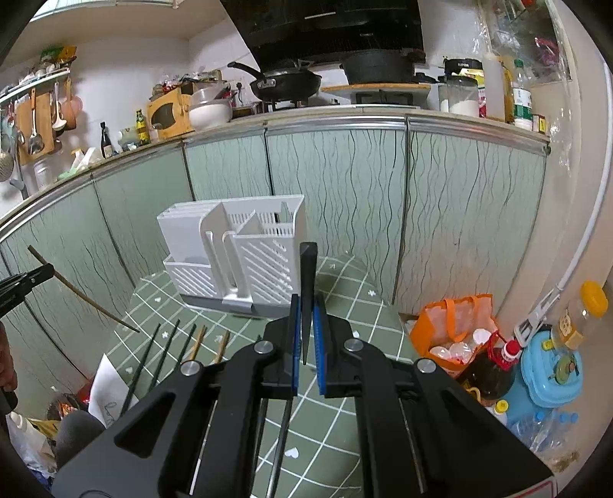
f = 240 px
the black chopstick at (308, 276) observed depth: 101 mm
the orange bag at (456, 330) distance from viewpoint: 534 mm
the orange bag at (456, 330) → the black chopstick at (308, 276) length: 650 mm
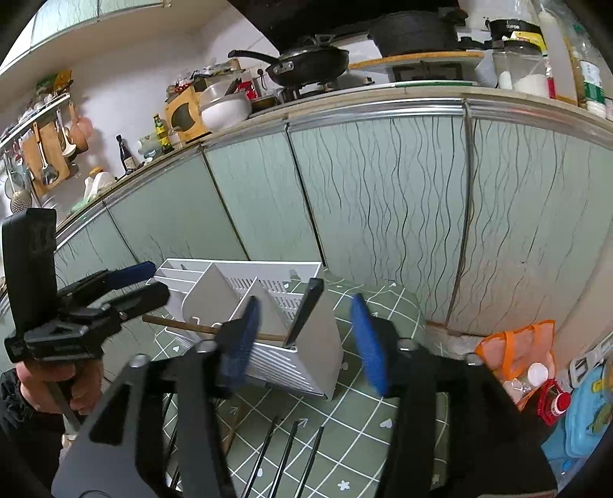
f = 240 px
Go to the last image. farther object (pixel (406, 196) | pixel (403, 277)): pixel (403, 277)
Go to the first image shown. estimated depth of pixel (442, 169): 524 mm
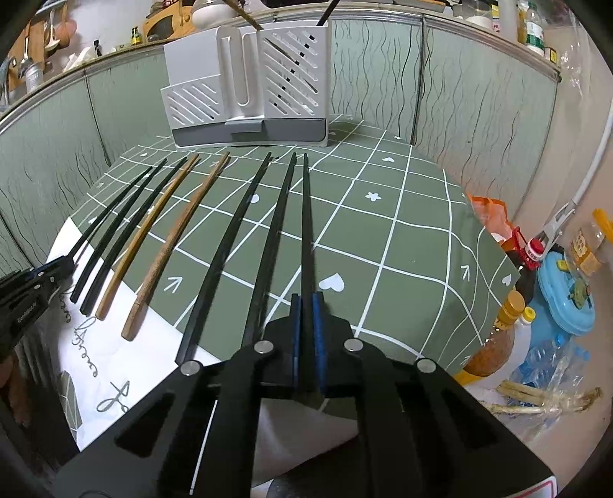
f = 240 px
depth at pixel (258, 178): 229 mm
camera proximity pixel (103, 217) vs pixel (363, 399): pixel (363, 399)
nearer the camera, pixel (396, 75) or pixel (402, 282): pixel (402, 282)
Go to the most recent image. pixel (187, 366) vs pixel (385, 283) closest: pixel (187, 366)
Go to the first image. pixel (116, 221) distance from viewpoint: 670 mm
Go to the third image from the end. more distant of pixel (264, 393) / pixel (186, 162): pixel (186, 162)
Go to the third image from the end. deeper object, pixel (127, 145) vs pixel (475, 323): pixel (127, 145)
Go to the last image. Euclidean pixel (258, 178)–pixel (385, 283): 160 mm
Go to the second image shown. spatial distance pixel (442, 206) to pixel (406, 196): 90 mm
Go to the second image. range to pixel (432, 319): 669 mm
